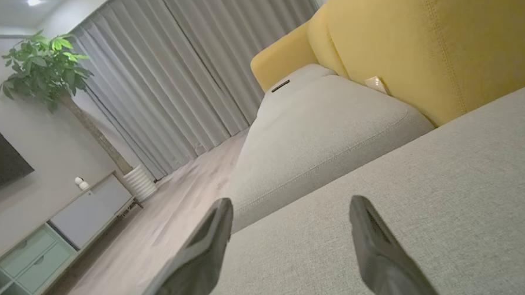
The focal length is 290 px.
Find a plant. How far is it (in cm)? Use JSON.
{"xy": [43, 62], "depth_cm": 264.2}
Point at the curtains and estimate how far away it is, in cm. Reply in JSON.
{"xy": [192, 53], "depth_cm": 354.1}
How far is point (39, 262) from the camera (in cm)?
194.7
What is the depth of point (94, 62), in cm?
354.1
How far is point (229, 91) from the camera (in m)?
3.736
